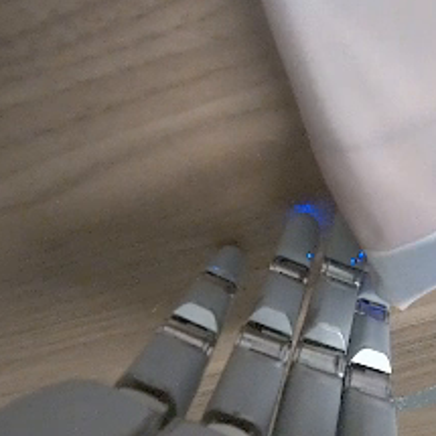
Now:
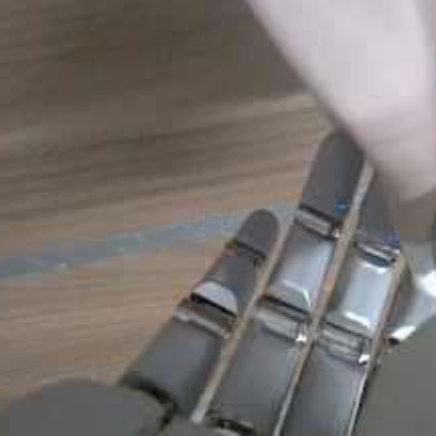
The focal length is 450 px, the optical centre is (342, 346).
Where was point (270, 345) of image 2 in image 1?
moved
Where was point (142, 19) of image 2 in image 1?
out of view
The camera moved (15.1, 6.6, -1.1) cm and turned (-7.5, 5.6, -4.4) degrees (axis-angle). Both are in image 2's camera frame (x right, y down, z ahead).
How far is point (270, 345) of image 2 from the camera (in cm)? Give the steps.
In image 1: it moved, so can't triangulate
Depth by eye ≈ 11.1 cm
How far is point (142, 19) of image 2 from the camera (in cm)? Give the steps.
In image 1: out of view, so can't triangulate
Depth by eye ≈ 21.0 cm
